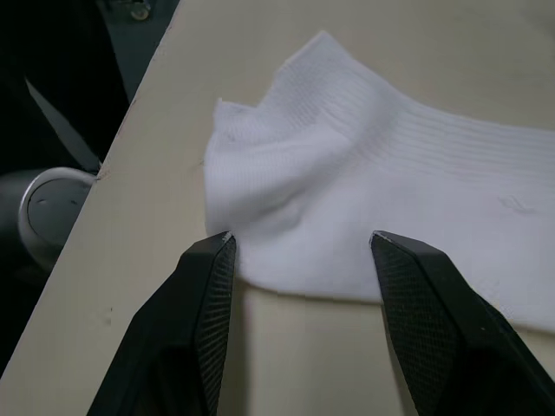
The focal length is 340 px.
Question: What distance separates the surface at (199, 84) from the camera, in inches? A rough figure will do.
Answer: 6 inches

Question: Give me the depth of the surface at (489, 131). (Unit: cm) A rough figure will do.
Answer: 13 centimeters

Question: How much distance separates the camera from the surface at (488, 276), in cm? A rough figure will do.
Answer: 10 centimeters

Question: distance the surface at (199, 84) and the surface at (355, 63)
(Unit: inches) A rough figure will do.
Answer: 3 inches

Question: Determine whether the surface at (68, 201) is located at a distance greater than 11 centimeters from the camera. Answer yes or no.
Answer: yes

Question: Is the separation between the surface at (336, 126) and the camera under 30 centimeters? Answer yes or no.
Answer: yes

